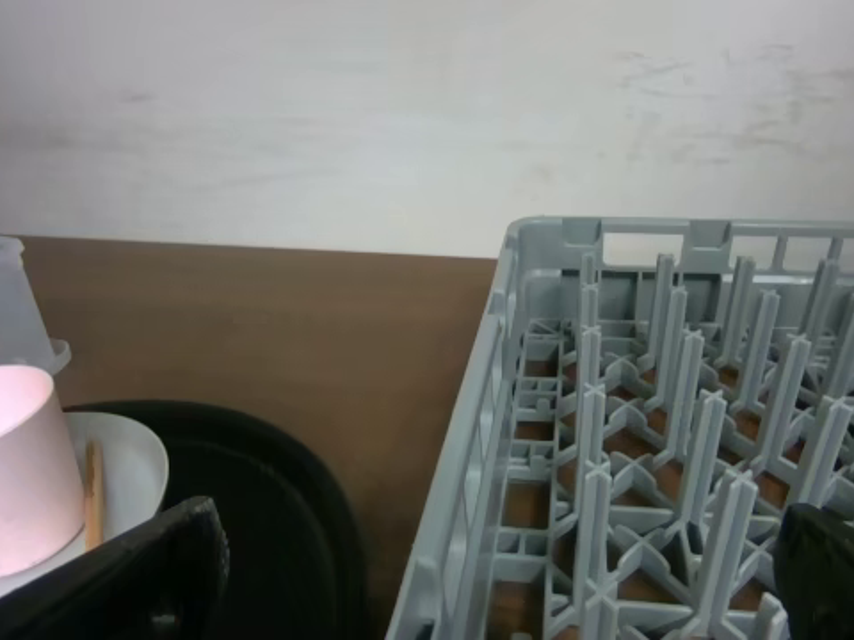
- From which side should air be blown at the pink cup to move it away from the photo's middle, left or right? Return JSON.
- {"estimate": "right"}
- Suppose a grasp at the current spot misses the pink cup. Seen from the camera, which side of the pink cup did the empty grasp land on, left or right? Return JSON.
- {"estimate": "right"}
